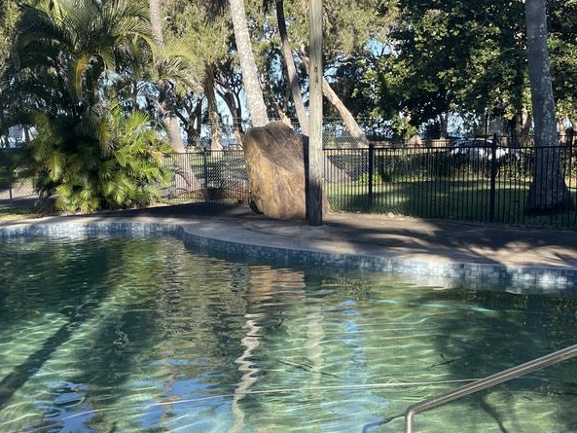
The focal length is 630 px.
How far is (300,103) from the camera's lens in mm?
26578

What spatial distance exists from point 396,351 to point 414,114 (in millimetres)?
21236

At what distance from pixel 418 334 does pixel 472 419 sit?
2216 millimetres

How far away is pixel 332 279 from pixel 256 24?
31.5 metres

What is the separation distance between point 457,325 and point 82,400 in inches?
167

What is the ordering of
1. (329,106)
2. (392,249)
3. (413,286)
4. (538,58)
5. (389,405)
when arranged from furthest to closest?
(329,106)
(538,58)
(392,249)
(413,286)
(389,405)

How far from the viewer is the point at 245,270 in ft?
34.2

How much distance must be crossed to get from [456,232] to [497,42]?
1298cm

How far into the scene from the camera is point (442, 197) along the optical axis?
18.0m

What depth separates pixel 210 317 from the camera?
775cm

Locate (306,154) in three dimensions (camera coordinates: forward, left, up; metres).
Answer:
(15.39, -0.43, 1.52)

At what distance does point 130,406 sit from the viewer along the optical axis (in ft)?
17.2

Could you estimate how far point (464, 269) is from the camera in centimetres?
937

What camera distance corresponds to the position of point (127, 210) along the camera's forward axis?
17.4 meters

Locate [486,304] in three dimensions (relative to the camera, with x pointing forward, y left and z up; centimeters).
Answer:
(821, -255, -113)

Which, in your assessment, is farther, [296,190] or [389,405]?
[296,190]

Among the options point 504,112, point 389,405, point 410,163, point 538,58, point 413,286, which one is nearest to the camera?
point 389,405

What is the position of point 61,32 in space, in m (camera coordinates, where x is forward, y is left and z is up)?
(16.41, 5.92, 4.80)

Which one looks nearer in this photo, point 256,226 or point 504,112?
point 256,226

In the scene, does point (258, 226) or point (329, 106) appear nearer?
point (258, 226)

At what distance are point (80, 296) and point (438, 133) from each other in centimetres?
2691

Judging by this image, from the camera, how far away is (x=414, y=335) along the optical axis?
7052mm

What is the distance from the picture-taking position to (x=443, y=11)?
2355cm
